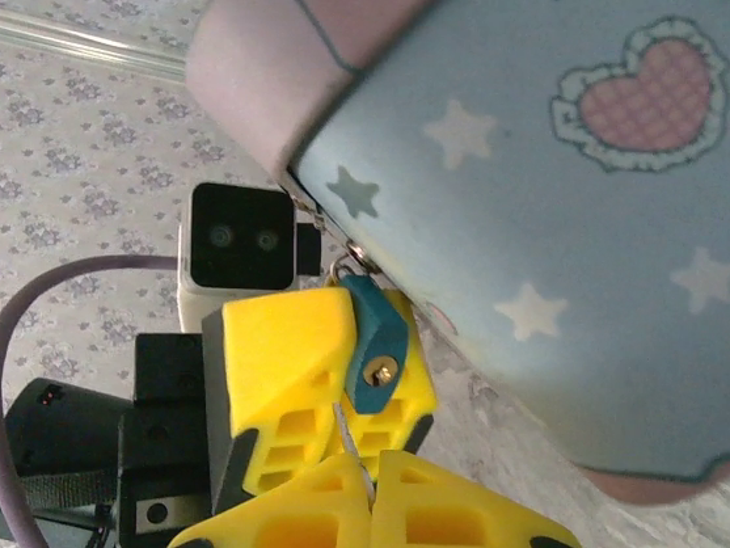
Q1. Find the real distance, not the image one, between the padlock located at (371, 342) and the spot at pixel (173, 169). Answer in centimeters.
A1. 74.5

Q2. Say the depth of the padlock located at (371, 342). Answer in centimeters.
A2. 11.0

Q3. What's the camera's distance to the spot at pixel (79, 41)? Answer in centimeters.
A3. 76.8

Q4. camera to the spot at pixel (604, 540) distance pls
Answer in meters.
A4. 0.226

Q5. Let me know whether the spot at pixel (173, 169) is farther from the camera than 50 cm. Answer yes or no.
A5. Yes.

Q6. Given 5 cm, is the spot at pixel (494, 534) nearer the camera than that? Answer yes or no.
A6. No.

